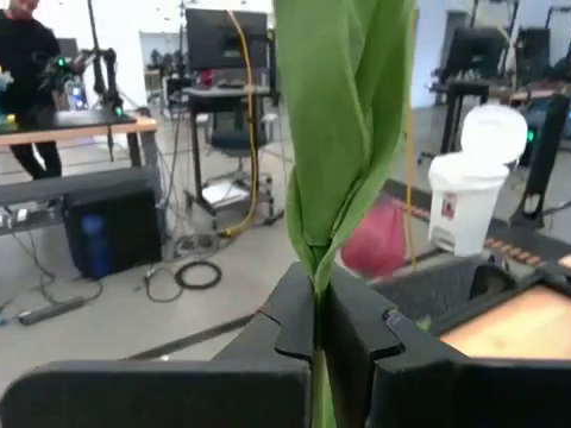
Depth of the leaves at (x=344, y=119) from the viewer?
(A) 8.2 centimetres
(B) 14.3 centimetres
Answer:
(A)
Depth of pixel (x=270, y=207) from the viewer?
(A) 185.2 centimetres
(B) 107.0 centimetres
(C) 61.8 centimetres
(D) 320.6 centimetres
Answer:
(D)
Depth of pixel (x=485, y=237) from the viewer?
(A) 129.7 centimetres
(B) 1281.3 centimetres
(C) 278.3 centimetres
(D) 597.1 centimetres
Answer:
(C)
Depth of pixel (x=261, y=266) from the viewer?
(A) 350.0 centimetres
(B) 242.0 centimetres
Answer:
(B)
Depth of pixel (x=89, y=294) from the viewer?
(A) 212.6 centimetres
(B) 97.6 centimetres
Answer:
(A)
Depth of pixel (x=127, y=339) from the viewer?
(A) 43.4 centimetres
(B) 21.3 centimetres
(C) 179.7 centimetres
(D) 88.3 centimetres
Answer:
(C)
